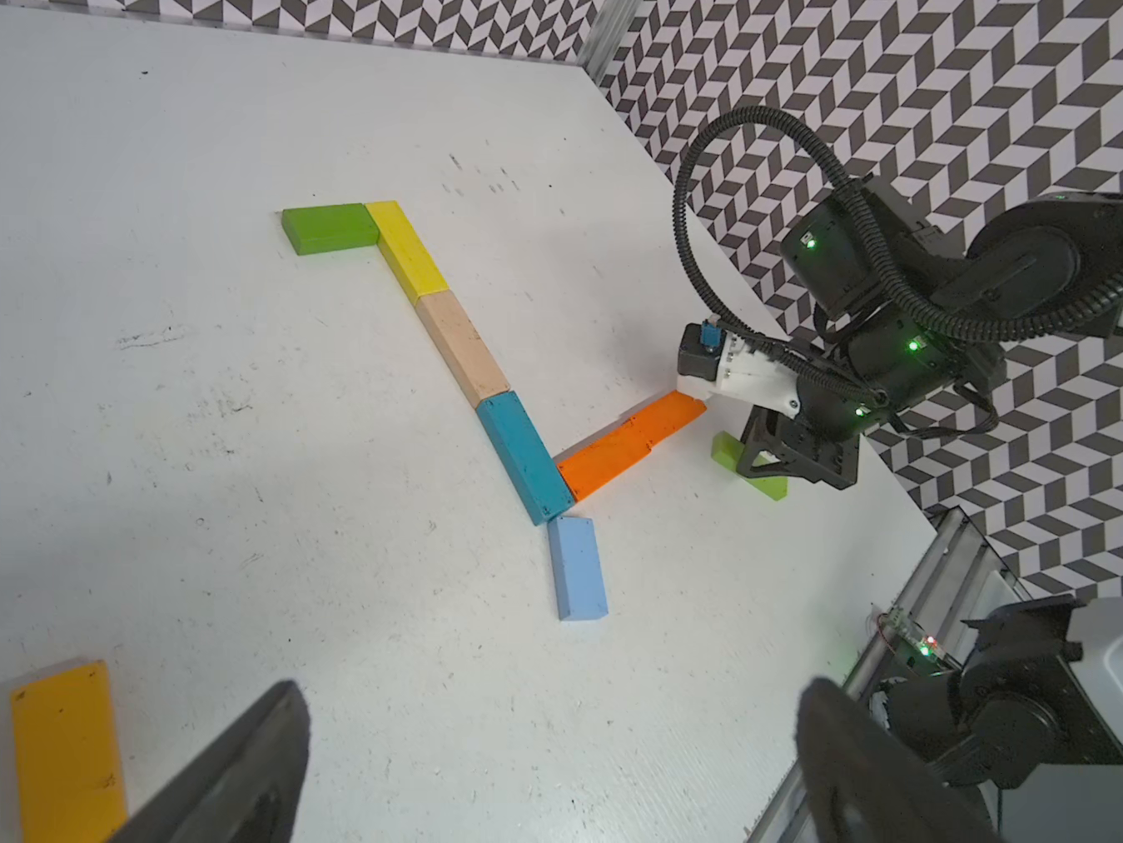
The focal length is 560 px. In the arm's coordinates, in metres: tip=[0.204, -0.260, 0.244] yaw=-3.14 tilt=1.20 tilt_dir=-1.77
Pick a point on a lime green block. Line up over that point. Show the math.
Lime green block: at (727, 449)
Where the gripper would land: (307, 796)
Error right in the picture ≈ 0.291 m
Error up in the picture ≈ 0.237 m
Picture right, in the arm's axes = (cos(yaw), sin(yaw)) = (cos(-3.14), sin(-3.14)) = (-1.000, -0.002)
Picture up, in the arm's axes = (-sin(yaw), cos(yaw)) = (0.002, -1.000)
Move = error right × picture right + error up × picture up = 0.291 × (-1.000, -0.002) + 0.237 × (0.002, -1.000) = (-0.291, -0.238) m
Target = tip + move = (0.204, -0.260) + (-0.291, -0.238) = (-0.087, -0.498) m
Length of the move = √((-0.291)² + (-0.238)²) = 0.376 m
Lined up before the move (within 0.02 m)? 0.376 ≥ 0.02, so no
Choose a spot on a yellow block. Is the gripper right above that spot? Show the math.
Yellow block: at (67, 750)
Where the gripper would land: (307, 796)
Error right in the picture ≈ -0.096 m
Error up in the picture ≈ 0.011 m
Picture right, in the arm's axes = (cos(yaw), sin(yaw)) = (cos(-3.14), sin(-3.14)) = (-1.000, -0.002)
Picture up, in the arm's axes = (-sin(yaw), cos(yaw)) = (0.002, -1.000)
Move = error right × picture right + error up × picture up = -0.096 × (-1.000, -0.002) + 0.011 × (0.002, -1.000) = (0.096, -0.011) m
Target = tip + move = (0.204, -0.260) + (0.096, -0.011) = (0.300, -0.271) m
Length of the move = √(0.096² + (-0.011)²) = 0.097 m
Lined up (within 0.02 m)? 0.097 ≥ 0.02, so no
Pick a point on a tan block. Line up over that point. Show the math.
Tan block: at (449, 327)
Where the gripper would land: (307, 796)
Error right in the picture ≈ 0.039 m
Error up in the picture ≈ 0.269 m
Picture right, in the arm's axes = (cos(yaw), sin(yaw)) = (cos(-3.14), sin(-3.14)) = (-1.000, -0.002)
Picture up, in the arm's axes = (-sin(yaw), cos(yaw)) = (0.002, -1.000)
Move = error right × picture right + error up × picture up = 0.039 × (-1.000, -0.002) + 0.269 × (0.002, -1.000) = (-0.038, -0.269) m
Target = tip + move = (0.204, -0.260) + (-0.038, -0.269) = (0.166, -0.529) m
Length of the move = √((-0.038)² + (-0.269)²) = 0.272 m
Lined up before the move (within 0.02 m)? 0.272 ≥ 0.02, so no
